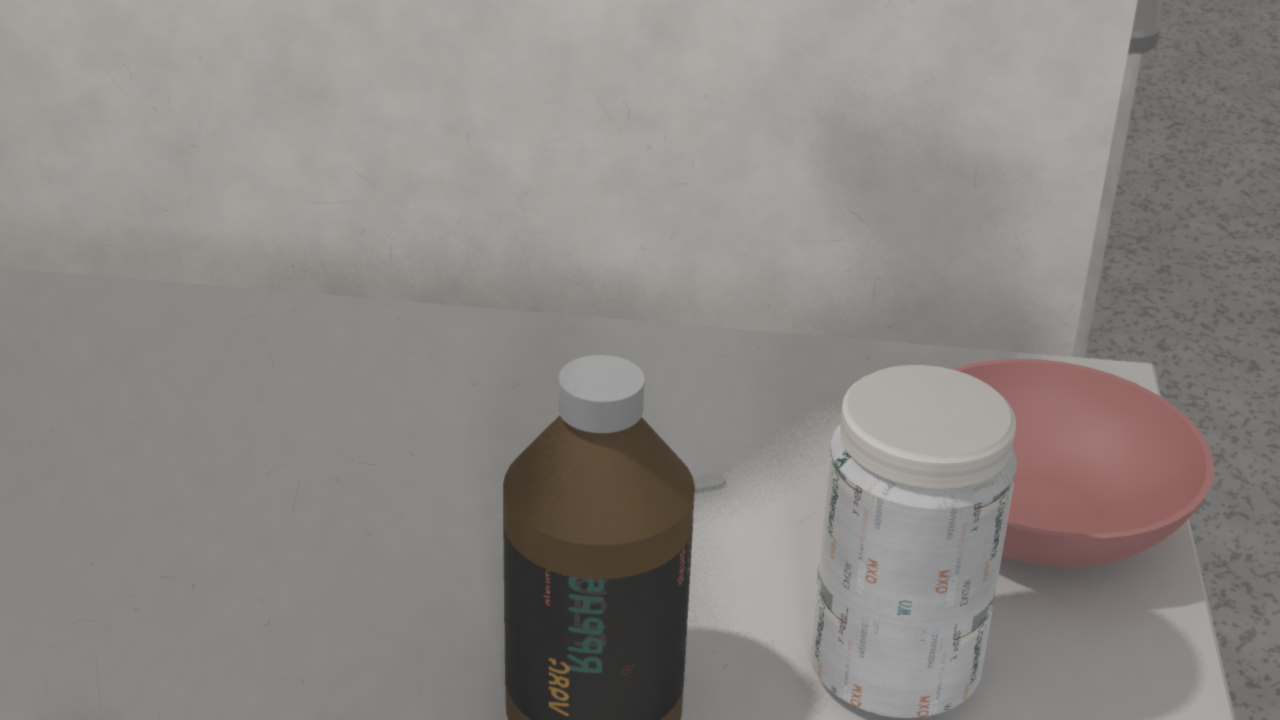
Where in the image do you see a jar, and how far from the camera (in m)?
(912, 539), 0.674 m

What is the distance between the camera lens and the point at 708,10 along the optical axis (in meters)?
1.19

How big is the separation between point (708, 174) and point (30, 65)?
1.537 ft

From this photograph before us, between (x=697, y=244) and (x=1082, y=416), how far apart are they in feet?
1.50

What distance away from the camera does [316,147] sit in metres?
1.27

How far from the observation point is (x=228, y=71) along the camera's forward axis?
125.2cm

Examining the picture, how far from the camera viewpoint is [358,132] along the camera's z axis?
1266 mm

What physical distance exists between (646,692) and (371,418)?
0.855ft

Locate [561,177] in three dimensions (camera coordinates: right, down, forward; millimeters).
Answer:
(-54, -125, 1267)

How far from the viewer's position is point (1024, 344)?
1296 millimetres

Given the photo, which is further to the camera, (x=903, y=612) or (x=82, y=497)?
(x=82, y=497)

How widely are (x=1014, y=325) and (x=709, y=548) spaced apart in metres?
0.54

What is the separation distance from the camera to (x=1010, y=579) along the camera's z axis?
803 mm

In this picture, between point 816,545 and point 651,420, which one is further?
point 651,420

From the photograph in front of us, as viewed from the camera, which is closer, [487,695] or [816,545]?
[487,695]

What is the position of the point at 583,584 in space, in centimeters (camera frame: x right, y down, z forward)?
(-2.0, 7.9, 65.3)

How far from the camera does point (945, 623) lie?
2.284 feet

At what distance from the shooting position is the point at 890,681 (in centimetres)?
71.1
